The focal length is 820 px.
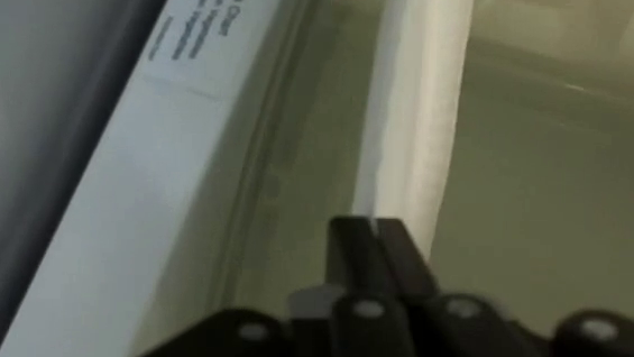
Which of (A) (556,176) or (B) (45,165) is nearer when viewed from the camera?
(B) (45,165)

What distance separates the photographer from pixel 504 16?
0.501 m

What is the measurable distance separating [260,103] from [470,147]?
1.051ft

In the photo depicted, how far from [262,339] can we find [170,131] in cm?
10.2

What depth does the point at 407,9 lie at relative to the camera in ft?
0.584

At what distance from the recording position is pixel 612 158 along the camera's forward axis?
52.2cm

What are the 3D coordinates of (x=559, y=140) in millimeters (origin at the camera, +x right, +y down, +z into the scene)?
(146, -23, 525)

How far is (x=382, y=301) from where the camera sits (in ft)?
0.433

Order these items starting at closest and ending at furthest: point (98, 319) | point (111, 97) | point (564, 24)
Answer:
point (98, 319), point (111, 97), point (564, 24)

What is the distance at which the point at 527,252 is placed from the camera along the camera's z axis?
50.6 centimetres

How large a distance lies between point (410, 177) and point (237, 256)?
0.066 m

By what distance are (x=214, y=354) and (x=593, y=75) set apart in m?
0.449

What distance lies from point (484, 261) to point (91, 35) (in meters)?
0.338

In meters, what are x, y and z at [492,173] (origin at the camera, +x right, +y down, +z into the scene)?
(0.105, -0.003, 0.520)

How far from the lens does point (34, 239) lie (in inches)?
8.32

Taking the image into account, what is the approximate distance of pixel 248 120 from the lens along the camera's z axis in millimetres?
218

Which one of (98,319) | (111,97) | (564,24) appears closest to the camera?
(98,319)

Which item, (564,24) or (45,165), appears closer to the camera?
(45,165)

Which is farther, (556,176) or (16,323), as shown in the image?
(556,176)

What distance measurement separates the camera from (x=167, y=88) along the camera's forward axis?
0.214 m

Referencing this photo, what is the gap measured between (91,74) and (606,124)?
384 millimetres

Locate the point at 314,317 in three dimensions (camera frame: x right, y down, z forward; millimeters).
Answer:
(-1, 23, 135)

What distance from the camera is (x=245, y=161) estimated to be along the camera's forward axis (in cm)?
21.9
